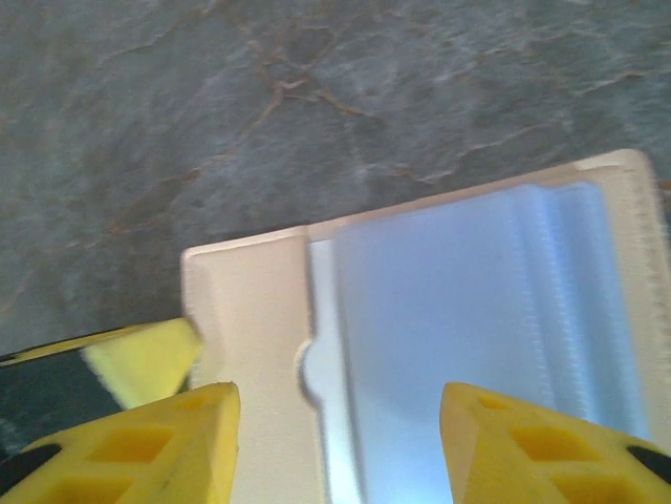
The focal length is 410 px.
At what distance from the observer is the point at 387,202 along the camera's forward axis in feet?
0.447

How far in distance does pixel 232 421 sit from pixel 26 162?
285 millimetres

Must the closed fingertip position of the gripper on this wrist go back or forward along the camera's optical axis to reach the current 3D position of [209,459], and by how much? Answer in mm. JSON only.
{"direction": "back", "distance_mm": 19}

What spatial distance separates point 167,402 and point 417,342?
6.7cm

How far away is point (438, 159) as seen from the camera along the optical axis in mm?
128

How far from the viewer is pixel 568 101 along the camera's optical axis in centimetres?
11.0

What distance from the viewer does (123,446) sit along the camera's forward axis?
2.81 inches

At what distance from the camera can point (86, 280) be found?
0.228m

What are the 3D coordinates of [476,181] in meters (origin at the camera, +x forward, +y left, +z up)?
(0.121, -0.041, 0.020)

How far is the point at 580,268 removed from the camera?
0.325 feet

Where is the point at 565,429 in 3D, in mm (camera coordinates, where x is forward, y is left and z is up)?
(70, -39, -31)

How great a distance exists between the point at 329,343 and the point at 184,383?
62 mm

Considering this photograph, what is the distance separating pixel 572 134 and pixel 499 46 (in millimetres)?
35

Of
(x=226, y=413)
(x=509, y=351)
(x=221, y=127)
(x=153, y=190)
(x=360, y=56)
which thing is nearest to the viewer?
(x=226, y=413)

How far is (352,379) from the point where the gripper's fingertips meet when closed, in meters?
0.040

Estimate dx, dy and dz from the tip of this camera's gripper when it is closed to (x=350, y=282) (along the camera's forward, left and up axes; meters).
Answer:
(0.041, -0.003, 0.024)

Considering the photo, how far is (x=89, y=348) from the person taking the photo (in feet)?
0.424

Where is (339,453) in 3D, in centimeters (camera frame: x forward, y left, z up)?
(13.2, 0.0, -6.6)

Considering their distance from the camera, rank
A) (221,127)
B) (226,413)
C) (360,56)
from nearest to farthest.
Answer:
(226,413)
(360,56)
(221,127)

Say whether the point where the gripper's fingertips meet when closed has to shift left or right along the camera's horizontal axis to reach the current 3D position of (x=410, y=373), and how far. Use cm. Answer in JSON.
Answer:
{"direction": "right", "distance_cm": 2.0}

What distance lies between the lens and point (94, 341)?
143 millimetres

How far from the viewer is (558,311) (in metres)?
0.101

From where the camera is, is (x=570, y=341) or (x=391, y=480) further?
(x=391, y=480)

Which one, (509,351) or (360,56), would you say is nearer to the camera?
(509,351)

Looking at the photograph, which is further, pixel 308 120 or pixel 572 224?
pixel 308 120

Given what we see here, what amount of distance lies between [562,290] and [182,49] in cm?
19.5

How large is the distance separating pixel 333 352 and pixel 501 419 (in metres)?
0.071
